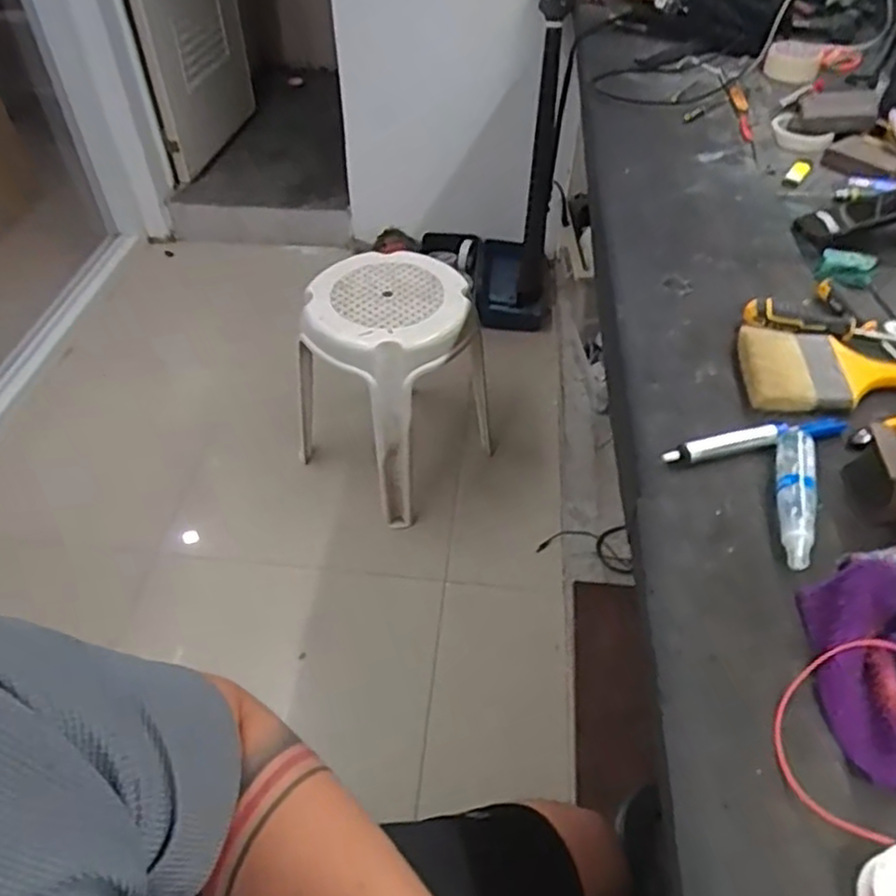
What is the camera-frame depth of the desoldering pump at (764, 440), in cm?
63.4
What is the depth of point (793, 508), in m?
0.57
